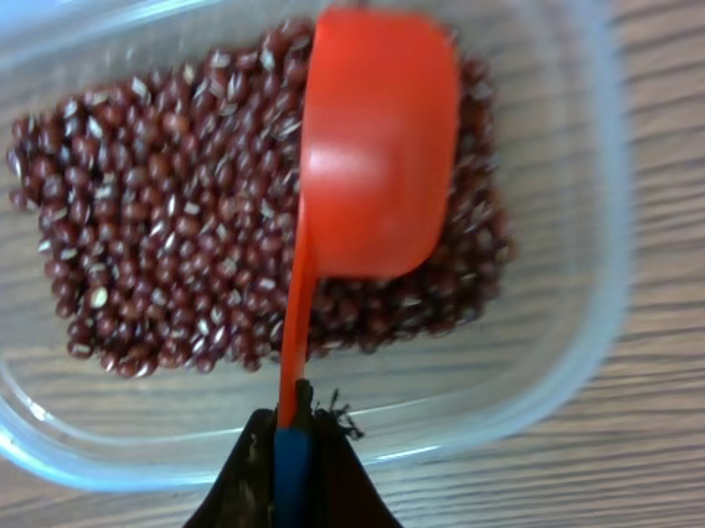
[request] Note to self: check how much farther point (667, 371) is from the camera than point (28, 201).
[reply] Something like 6.2 cm.
[request] So is point (511, 453) further from the camera than 50 cm, would you say? (yes/no)
[reply] no
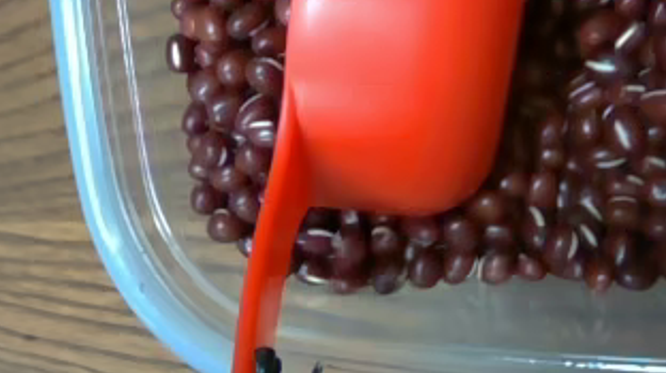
[request] So is point (82, 139) further from the camera than 20 cm, would you say? (yes/no)
[reply] no
